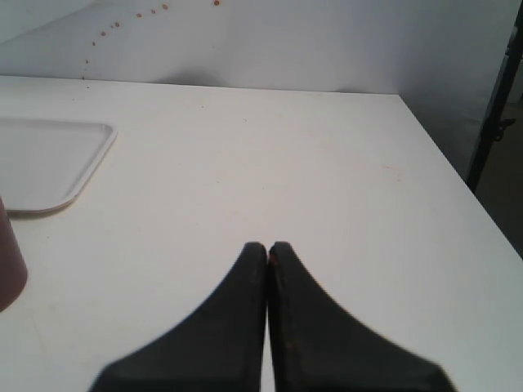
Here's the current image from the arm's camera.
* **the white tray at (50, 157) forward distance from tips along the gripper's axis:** 14 inches.
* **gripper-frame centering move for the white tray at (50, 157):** 10 inches left, 3 inches down.
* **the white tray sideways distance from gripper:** 10 inches left.
